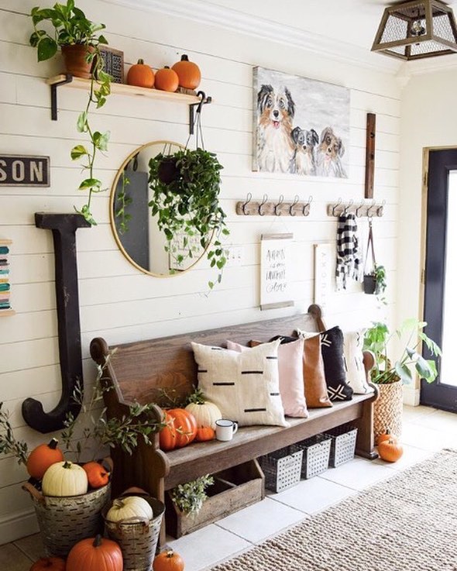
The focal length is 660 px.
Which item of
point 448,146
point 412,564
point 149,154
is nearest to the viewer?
point 412,564

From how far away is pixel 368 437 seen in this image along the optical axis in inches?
153

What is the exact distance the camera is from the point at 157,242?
334cm

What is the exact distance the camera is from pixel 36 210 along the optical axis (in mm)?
2879

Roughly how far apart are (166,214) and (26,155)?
73 cm

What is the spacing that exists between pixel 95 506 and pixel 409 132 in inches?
134

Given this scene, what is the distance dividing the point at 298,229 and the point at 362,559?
1993mm

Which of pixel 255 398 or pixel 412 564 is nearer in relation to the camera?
pixel 412 564

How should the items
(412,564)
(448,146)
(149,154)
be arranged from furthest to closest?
(448,146) > (149,154) > (412,564)

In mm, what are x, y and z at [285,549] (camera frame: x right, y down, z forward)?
(244, 1133, 2846)

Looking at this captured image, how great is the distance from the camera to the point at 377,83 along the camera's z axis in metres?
4.56

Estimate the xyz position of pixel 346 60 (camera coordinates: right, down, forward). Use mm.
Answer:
(758, -1446, 4258)

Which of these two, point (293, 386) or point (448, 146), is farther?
point (448, 146)

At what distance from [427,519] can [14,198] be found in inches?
93.5

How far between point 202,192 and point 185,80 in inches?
22.2

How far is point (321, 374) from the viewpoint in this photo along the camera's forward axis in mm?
3615

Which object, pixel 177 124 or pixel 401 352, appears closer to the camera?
pixel 177 124

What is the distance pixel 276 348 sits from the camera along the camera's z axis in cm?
336

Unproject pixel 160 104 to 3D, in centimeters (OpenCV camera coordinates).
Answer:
(-34, -90, 329)

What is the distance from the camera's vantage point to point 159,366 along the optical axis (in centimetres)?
324

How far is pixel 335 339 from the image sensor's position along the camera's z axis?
12.2ft

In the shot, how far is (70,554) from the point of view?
2.48m

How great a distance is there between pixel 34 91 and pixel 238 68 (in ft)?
4.08
